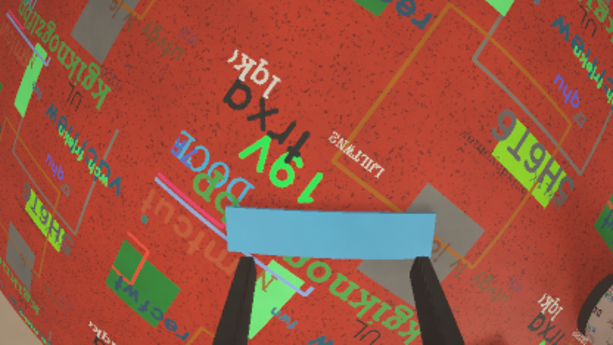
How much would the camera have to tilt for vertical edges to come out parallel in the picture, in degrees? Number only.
79

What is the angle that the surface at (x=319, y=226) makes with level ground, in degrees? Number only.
0

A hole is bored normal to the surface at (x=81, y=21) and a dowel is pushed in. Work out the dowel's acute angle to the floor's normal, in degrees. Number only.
0

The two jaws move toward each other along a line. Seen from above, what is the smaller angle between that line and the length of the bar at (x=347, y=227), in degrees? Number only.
0

